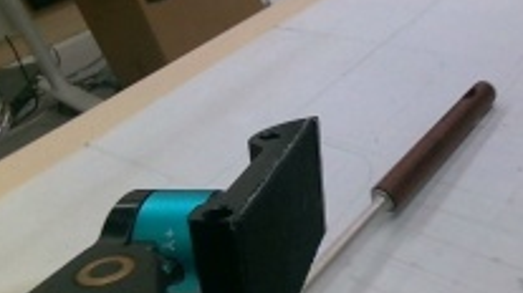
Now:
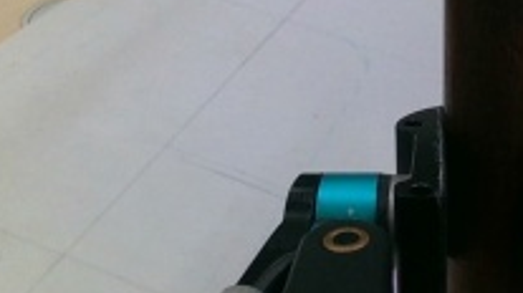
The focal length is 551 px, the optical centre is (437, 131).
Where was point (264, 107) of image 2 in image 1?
[354, 98]
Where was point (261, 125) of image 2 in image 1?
[350, 109]
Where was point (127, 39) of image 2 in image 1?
[269, 67]
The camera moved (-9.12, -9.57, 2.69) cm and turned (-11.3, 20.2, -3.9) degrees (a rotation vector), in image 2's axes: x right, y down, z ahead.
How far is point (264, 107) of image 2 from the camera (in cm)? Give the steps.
Match in image 1: (354, 98)
Lens distortion: small
Without the rotation = (354, 98) rotated by (11.3, -20.2, 3.9) degrees = (134, -41)
Parallax in y = -41 - 107 = -148 px
Pixels from centre = -41 - 131 = -172 px
Depth = (focal length · move down - pixels from centre · move ahead) / parallax = (551 · (-9.57) - (-172) · 2.69) / (-148) = (-5273.07 - (-462.68)) / (-148) = -4810.39 / (-148) = 32.5 cm
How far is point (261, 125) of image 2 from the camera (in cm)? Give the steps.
Match in image 1: (350, 109)
Lens distortion: small
Without the rotation = (350, 109) rotated by (11.3, -20.2, 3.9) degrees = (128, -28)
Parallax in y = -28 - 125 = -153 px
Pixels from centre = -28 - 131 = -159 px
Depth = (focal length · move down - pixels from centre · move ahead) / parallax = (551 · (-9.57) - (-159) · 2.69) / (-153) = (-5273.07 - (-427.71)) / (-153) = -4845.36 / (-153) = 31.7 cm
